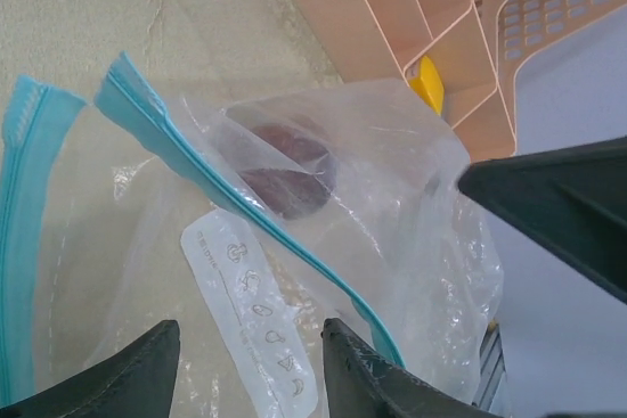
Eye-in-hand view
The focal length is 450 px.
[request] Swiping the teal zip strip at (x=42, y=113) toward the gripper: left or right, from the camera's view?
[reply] right
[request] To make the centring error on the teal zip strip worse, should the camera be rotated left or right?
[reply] right
